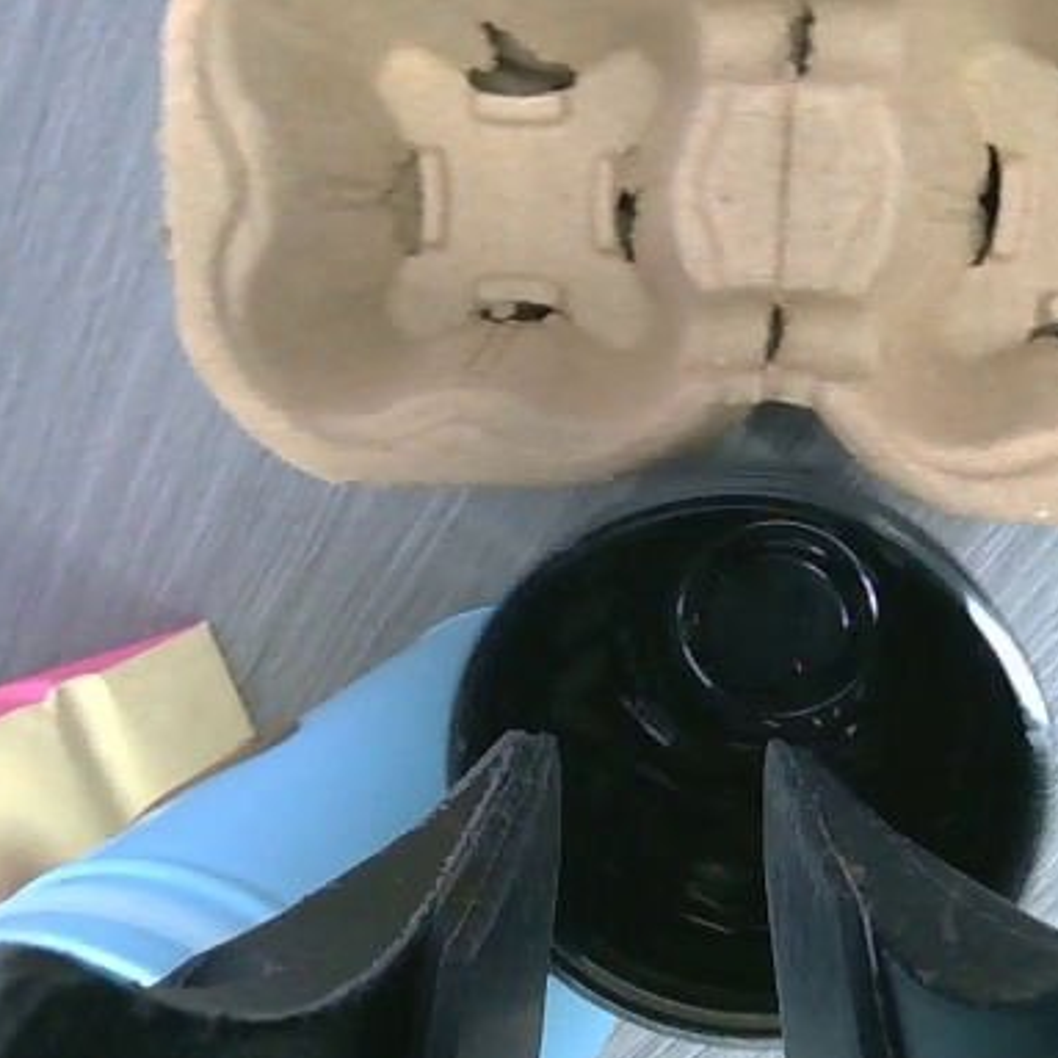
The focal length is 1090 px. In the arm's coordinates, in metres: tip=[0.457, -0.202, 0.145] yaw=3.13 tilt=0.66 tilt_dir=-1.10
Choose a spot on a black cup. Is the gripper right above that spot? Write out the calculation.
Black cup: pixel (719, 625)
Spot straight below the gripper: (761, 635)
Gap right in the image ≈ -0.007 m
Gap up in the image ≈ 0.002 m
Image right, in the arm's axes = (cos(yaw), sin(yaw)) = (cos(3.13), sin(3.13)) = (-1.000, 0.012)
Image up, in the arm's axes = (-sin(yaw), cos(yaw)) = (-0.012, -1.000)
Move = gap right · image right + gap up · image up = -0.007 · (-1.000, 0.012) + 0.002 · (-0.012, -1.000) = (0.007, -0.002) m
New position = tip + move = (0.457, -0.202) + (0.007, -0.002) = (0.464, -0.204) m
Length of the move = √(0.007² + (-0.002)²) = 0.007 m
Lined up (within 0.02 m)? 0.007 < 0.02, so yes
